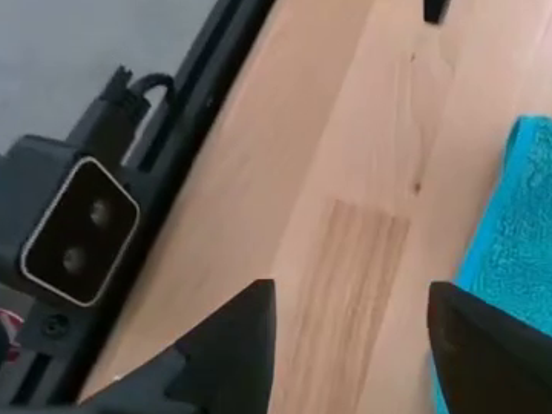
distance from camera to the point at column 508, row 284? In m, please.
0.177 meters
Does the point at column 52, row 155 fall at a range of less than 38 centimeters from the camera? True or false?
True
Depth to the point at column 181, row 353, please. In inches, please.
2.8 inches
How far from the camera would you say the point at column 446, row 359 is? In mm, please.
93 millimeters
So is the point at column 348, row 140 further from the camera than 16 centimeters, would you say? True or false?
True
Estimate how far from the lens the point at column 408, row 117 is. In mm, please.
214 millimeters
